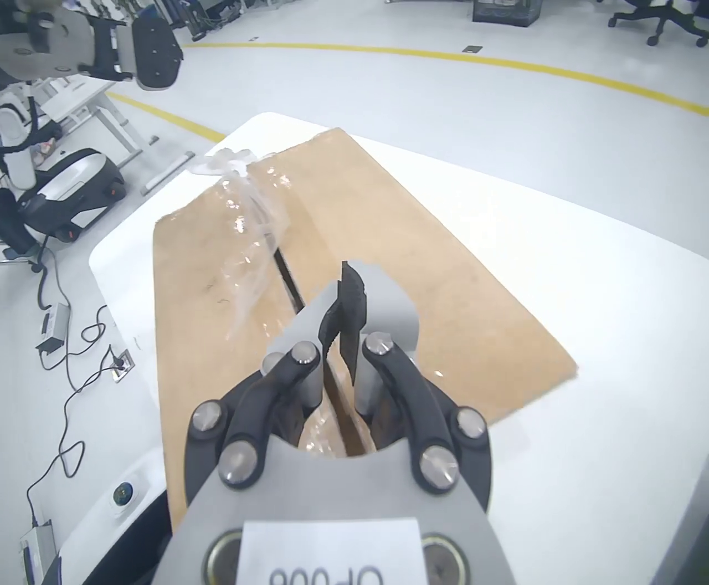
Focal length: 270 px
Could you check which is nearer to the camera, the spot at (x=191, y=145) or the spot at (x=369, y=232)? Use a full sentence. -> When the spot at (x=191, y=145) and the spot at (x=369, y=232) are compared by distance to the camera, the closer is the spot at (x=369, y=232).
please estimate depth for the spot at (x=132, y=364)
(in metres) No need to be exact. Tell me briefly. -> The depth of the spot at (x=132, y=364) is 1.14m.
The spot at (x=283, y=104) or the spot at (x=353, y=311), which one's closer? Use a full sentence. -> Between the spot at (x=283, y=104) and the spot at (x=353, y=311), the nearer to the camera turns out to be the spot at (x=353, y=311).
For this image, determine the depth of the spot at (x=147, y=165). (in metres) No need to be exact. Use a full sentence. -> In this image, the depth of the spot at (x=147, y=165) is roughly 2.06m.
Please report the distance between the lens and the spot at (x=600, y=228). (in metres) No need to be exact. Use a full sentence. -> The distance between the lens and the spot at (x=600, y=228) is 0.32m.
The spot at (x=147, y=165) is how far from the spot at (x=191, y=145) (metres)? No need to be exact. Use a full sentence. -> Going straight from the spot at (x=191, y=145) to the spot at (x=147, y=165) covers 0.40m.
